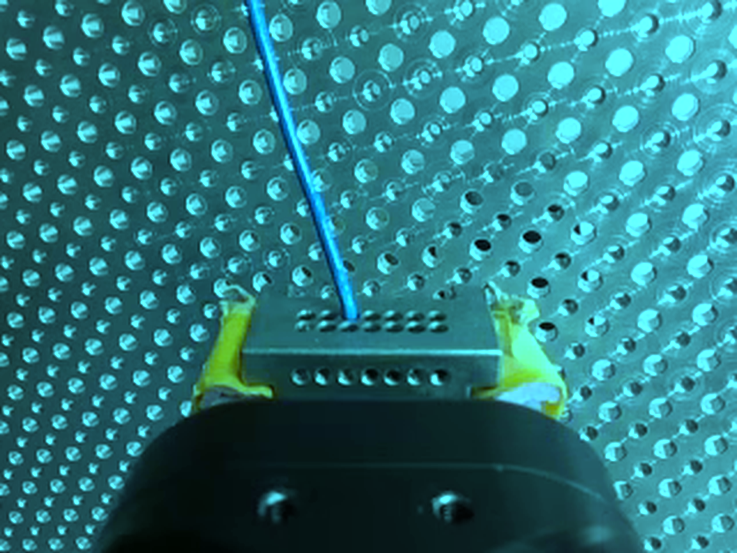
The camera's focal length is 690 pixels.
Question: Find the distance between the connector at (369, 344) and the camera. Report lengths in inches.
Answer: 4.4

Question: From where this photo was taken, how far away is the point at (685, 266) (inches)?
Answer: 10.5

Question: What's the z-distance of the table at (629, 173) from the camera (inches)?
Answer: 10.3

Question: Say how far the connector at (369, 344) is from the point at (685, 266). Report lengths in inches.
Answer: 7.8

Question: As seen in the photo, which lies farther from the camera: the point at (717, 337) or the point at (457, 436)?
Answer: point at (717, 337)

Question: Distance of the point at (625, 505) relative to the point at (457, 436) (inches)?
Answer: 10.4

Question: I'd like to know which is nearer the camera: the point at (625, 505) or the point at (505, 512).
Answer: point at (505, 512)

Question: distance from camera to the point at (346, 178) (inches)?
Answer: 11.2

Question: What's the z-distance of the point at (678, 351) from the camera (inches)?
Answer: 11.0

